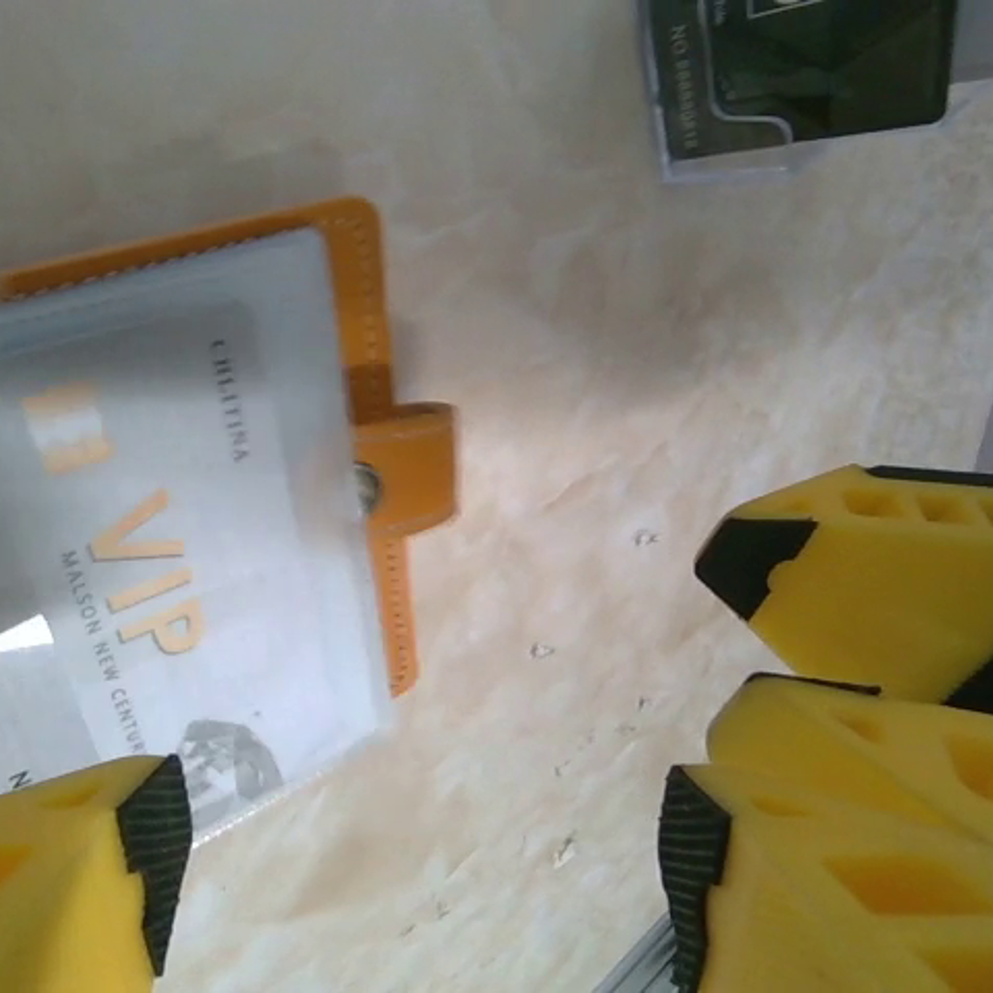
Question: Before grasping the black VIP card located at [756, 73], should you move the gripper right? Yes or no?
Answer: Yes

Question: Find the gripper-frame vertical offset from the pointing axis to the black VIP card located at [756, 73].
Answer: 79 millimetres up

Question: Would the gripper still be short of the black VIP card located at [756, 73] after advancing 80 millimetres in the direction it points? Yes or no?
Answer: Yes

